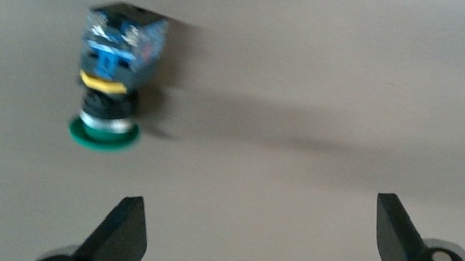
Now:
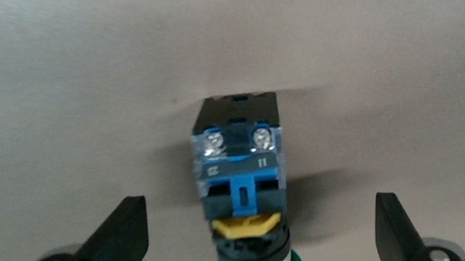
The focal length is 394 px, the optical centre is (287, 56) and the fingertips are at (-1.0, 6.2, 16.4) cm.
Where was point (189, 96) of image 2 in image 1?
out of view
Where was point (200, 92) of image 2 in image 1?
out of view
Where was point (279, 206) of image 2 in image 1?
[125, 80]
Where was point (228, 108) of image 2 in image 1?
[125, 10]
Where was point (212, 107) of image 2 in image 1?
[118, 6]
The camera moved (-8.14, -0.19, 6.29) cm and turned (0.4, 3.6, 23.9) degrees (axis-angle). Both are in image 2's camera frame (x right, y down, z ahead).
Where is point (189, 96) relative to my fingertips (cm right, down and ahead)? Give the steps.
Same point in image 1: out of view, so can't triangulate
Depth by eye ≈ 15.6 cm
Right of the camera = (x - centre x) * depth / focal length = (189 - 287) * 15.6 / 394 = -3.9 cm
Down from the camera = (y - centre y) * depth / focal length = (96 - 56) * 15.6 / 394 = 1.6 cm
Offset = (right, down, depth) - fingertips = (-3.9, 1.6, 15.6) - (-1.0, 6.2, 16.4) = (-2.9, -4.6, -0.8) cm
Between the fingers? no
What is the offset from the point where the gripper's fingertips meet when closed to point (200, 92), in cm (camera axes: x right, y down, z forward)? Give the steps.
Same point in image 1: out of view, so can't triangulate
Depth by eye ≈ 15.6 cm
Right of the camera = (x - centre x) * depth / focal length = (200 - 287) * 15.6 / 394 = -3.4 cm
Down from the camera = (y - centre y) * depth / focal length = (92 - 56) * 15.6 / 394 = 1.4 cm
Offset = (right, down, depth) - fingertips = (-3.4, 1.4, 15.6) - (-1.0, 6.2, 16.4) = (-2.4, -4.8, -0.8) cm
Between the fingers? no
